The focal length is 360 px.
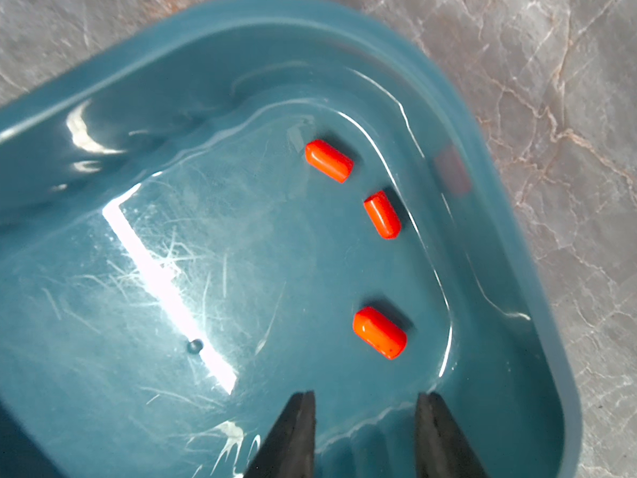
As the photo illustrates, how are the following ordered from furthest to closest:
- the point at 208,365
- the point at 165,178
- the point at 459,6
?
the point at 208,365 > the point at 165,178 > the point at 459,6

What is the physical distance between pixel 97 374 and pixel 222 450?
2.47 inches

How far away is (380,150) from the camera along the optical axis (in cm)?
13.9

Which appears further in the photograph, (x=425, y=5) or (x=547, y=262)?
(x=547, y=262)

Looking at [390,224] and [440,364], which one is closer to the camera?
[390,224]

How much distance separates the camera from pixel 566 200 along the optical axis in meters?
0.14

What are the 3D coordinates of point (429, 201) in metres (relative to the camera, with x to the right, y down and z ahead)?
(0.046, -0.015, 0.142)

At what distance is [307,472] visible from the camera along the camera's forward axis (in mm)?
88

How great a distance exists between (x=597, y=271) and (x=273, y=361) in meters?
0.15

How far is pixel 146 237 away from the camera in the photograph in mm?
152

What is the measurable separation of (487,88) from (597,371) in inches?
5.46

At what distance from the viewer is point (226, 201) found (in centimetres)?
14.7

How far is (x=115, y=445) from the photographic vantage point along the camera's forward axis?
180mm

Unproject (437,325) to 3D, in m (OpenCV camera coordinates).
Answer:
(0.054, 0.036, 0.158)

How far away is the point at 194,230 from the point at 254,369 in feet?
0.21

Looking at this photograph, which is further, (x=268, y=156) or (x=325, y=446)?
(x=325, y=446)

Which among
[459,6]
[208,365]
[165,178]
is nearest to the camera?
[459,6]

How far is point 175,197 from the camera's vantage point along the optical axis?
14.7 centimetres

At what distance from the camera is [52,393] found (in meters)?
0.17

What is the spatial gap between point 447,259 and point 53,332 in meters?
0.17

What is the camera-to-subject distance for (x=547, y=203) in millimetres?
142

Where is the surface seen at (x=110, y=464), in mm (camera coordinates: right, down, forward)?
(-92, 95, 182)

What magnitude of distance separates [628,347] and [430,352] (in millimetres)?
98
